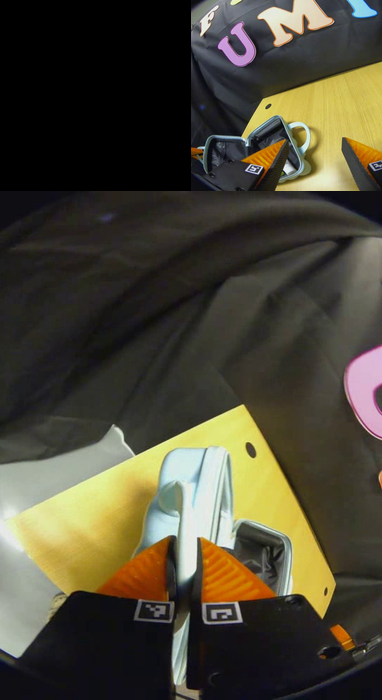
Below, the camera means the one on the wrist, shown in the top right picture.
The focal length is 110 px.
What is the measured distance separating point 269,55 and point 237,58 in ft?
0.807

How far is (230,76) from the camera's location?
757 millimetres

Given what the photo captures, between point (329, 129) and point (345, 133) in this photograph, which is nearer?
point (345, 133)

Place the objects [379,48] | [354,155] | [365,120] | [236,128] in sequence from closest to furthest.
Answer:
[354,155] < [365,120] < [379,48] < [236,128]

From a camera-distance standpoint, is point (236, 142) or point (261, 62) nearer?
point (236, 142)

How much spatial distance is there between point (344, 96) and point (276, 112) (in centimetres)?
39.6

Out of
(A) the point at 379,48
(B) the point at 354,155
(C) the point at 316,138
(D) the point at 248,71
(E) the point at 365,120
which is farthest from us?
(D) the point at 248,71

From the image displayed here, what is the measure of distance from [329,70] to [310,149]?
0.507m

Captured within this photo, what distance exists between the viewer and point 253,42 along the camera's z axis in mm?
564

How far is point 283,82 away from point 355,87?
0.452 m

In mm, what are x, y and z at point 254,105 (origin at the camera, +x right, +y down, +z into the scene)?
(-282, 94, 922)

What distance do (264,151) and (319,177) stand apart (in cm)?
25.6

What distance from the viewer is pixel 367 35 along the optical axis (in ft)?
1.240

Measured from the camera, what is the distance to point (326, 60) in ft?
1.826

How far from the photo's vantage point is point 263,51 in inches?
23.50

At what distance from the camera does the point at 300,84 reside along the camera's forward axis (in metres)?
0.707

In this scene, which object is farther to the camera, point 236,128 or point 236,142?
point 236,128

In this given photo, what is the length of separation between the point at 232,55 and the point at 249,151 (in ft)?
2.180

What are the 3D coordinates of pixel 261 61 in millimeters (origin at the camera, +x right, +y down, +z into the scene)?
(-166, -237, 640)

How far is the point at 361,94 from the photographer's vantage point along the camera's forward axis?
0.387 m

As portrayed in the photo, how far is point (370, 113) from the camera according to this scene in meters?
0.292

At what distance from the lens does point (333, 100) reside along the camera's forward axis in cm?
46.8

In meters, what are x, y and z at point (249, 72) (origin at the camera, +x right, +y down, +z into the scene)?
(-0.266, -0.180, 0.706)
